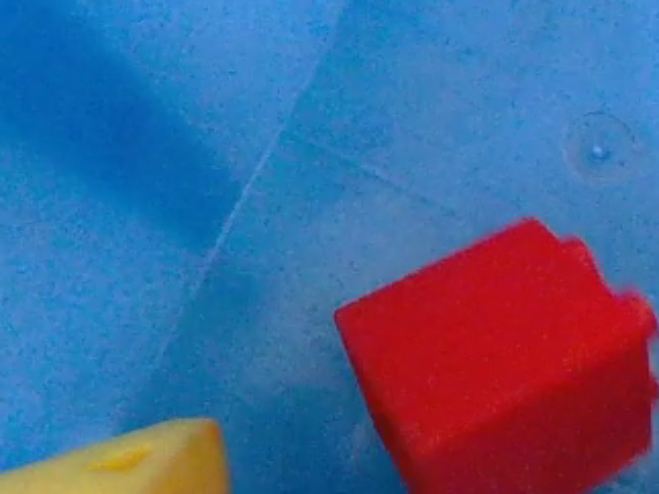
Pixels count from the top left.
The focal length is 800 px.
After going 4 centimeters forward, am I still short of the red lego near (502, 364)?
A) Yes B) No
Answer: B
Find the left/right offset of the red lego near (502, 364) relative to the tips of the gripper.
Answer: 0.7 centimeters right.
